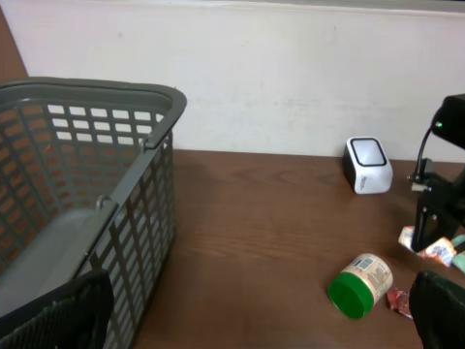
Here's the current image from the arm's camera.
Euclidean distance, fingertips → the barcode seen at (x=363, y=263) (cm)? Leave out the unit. 43.5
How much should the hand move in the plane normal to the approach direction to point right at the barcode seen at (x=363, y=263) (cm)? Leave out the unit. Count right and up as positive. 16.3, -26.3
